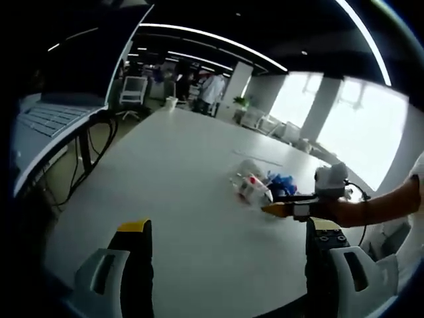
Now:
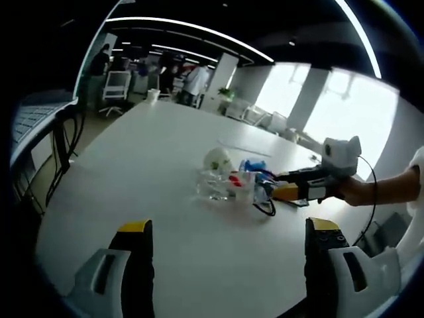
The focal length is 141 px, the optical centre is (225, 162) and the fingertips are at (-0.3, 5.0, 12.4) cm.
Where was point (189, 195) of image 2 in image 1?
[202, 200]
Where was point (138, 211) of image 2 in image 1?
[154, 211]
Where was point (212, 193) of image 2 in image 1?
[226, 198]
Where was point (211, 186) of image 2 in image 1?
[225, 191]
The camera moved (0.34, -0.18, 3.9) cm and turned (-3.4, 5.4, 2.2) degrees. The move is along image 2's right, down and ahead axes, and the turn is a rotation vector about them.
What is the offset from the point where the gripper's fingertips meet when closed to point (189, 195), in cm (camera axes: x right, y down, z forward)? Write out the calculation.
In image 1: (202, 200)
Lens distortion: small
Corrected for the turn = (202, 200) rotated by (3.4, -5.4, -2.2) degrees = (190, 193)
Parallax in y = 193 - 195 = -2 px, too small to triangulate
Depth ≈ 27.6 cm
Right of the camera ≈ -7.4 cm
Down from the camera ≈ 6.8 cm
From the fingertips = (right, down, depth) - fingertips = (-7.4, 6.8, 27.6) - (-0.3, 5.0, 12.4) = (-7.1, 1.8, 15.2) cm
Between the fingers? no
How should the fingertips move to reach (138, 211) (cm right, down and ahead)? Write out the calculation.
In image 1: (154, 211)
Lens distortion: too large to triangulate
Depth ≈ 19.2 cm
Right of the camera ≈ -14.4 cm
Down from the camera ≈ 8.2 cm
From the fingertips = (right, down, depth) - fingertips = (-14.4, 8.2, 19.2) - (-0.3, 5.0, 12.4) = (-14.1, 3.2, 6.8) cm
Between the fingers? no
